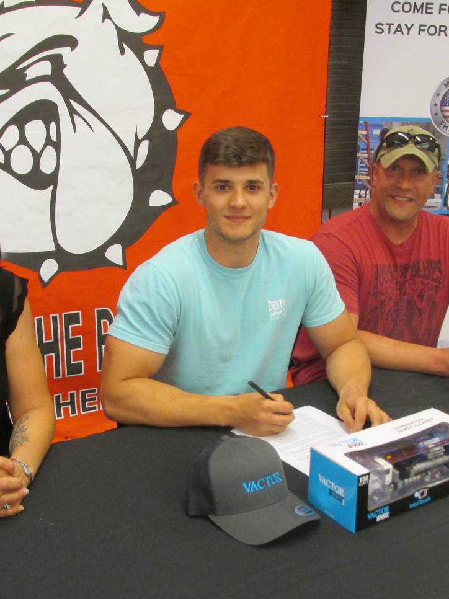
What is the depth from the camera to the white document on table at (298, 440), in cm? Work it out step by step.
Edges: (329, 415), (283, 462)
Physical span across the view: about 12.8 cm
Apparent span = sqrt((329 - 283)^2 + (462 - 415)^2) = 66 px
Focal length: about 680 px
Depth = focal length * physical span / apparent span = 680 * 12.8 / 66 = 131.9 cm
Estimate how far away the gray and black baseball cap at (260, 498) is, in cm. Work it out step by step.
Edges: (209, 447), (271, 543)
Physical span across the view: about 17.4 cm
Apparent span = sqrt((271 - 209)^2 + (543 - 447)^2) = 114 px
Depth = focal length * physical span / apparent span = 680 * 17.4 / 114 = 103.8 cm
